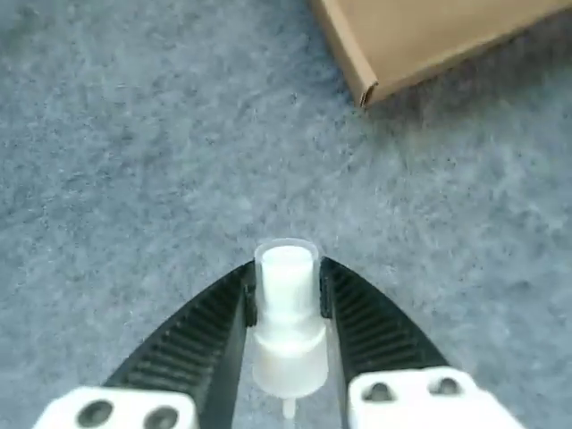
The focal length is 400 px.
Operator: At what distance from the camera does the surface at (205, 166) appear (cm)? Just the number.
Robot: 20.5
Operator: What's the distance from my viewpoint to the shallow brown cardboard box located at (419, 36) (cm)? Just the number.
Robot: 18.7
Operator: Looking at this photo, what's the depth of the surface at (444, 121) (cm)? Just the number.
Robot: 19.0
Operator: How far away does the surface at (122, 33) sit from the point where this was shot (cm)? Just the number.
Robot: 20.4
